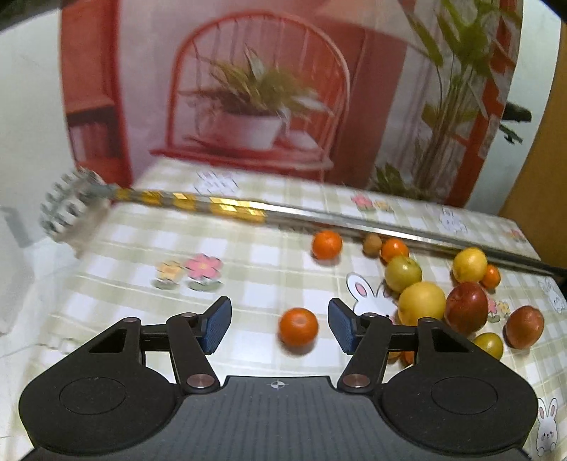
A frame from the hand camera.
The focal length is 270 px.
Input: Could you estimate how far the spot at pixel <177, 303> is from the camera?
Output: Its depth is about 10.2 in.
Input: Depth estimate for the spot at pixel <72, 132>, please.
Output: 20.7 in.
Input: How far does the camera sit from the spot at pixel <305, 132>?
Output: 23.9 in, roughly.
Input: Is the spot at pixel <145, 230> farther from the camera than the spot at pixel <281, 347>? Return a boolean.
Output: true
